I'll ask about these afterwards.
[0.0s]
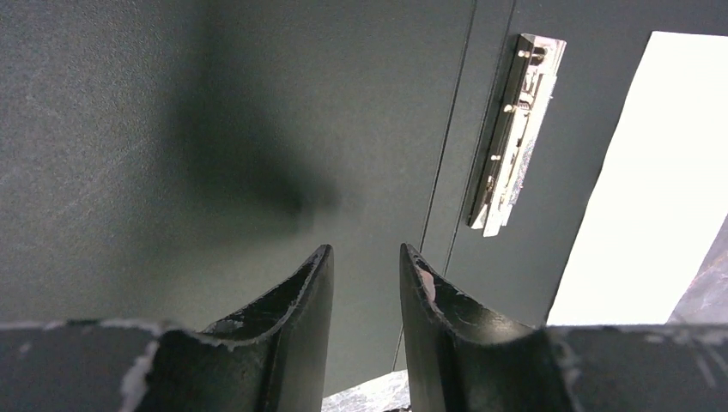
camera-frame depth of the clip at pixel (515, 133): 181 mm.
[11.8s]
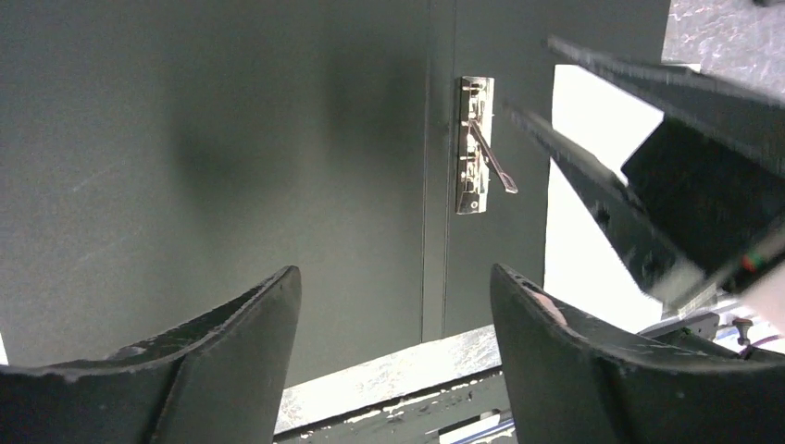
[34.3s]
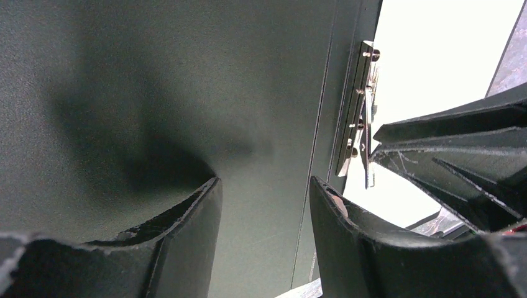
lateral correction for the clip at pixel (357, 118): Right.
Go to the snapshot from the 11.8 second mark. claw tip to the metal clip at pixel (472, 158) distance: 172 mm.
